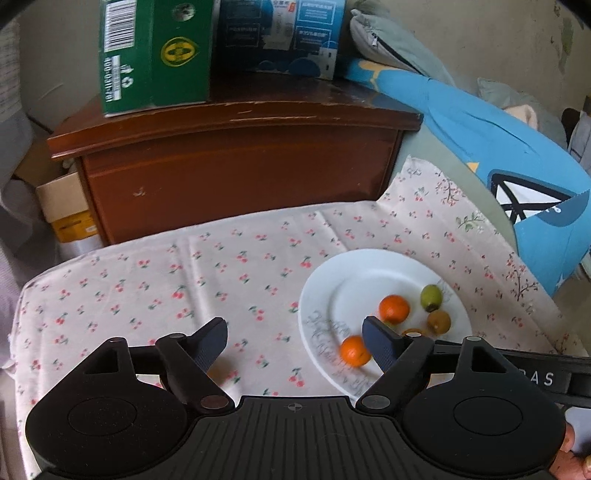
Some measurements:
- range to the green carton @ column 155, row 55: 18.1 centimetres
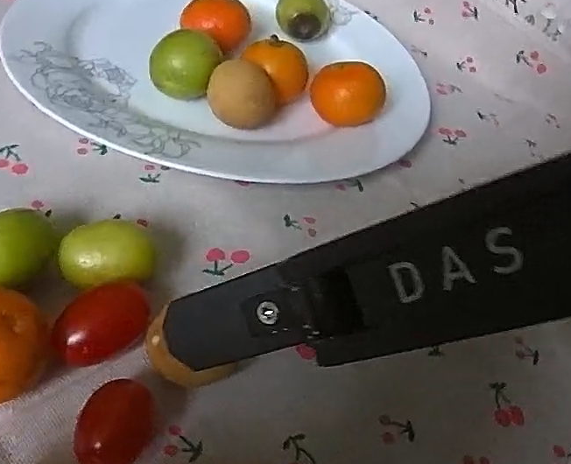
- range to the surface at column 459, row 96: 35.1 centimetres
